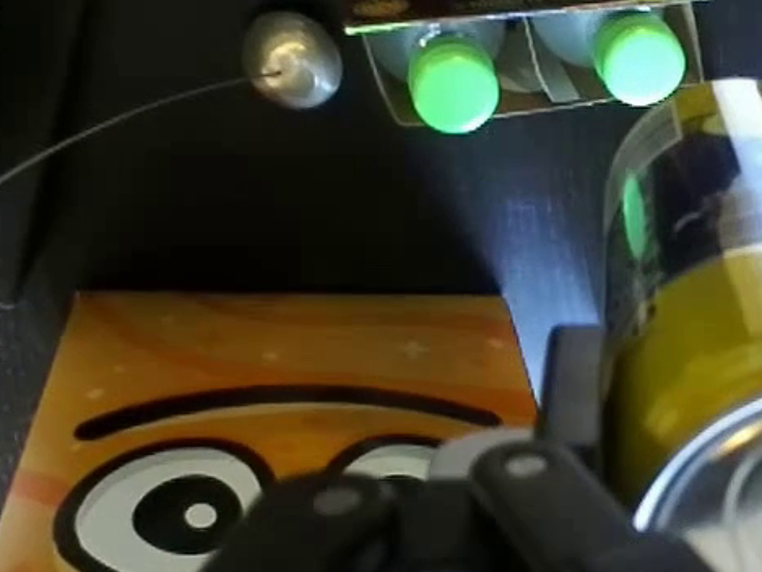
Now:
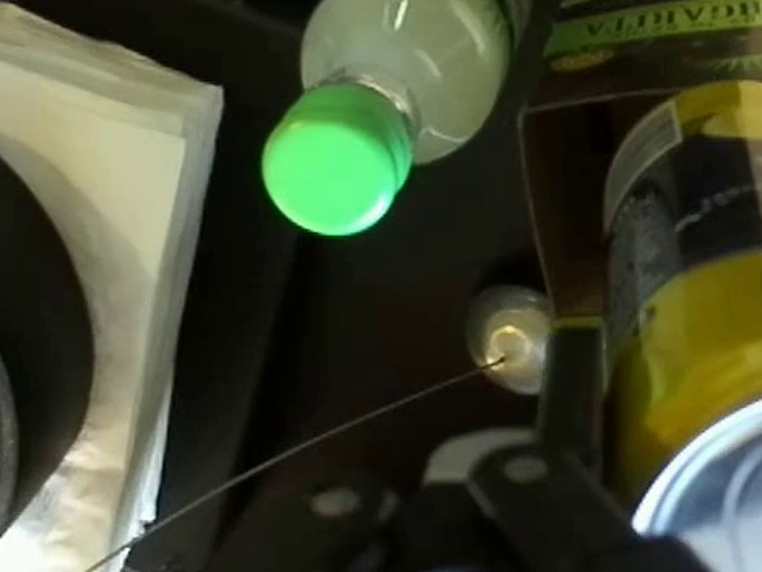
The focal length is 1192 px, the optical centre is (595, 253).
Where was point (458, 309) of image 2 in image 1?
[233, 42]
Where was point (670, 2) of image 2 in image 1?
out of view
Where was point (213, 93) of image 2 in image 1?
out of view
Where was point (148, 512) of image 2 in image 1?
out of view
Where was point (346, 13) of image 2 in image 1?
out of view
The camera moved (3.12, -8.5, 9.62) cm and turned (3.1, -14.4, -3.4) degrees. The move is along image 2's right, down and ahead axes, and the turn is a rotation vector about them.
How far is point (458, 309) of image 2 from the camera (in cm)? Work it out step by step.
In image 1: (233, 42)
Lens distortion: small
With the camera's turn undone = (233, 42) rotated by (-3.1, 14.4, 3.4) degrees = (555, 104)
Disparity in y = 104 - 309 = -205 px
Pixels from centre = 104 - 253 = -149 px
Depth = (focal length * move down - pixels from centre * move ahead) / disparity = (1192 * (-8.5) - (-149) * 9.62) / (-205) = (-10132 - (-1433.38)) / (-205) = -8698.62 / (-205) = 42.4 cm
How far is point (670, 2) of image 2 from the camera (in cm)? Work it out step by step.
In image 1: out of view, so can't triangulate
Depth by eye ≈ 33.0 cm
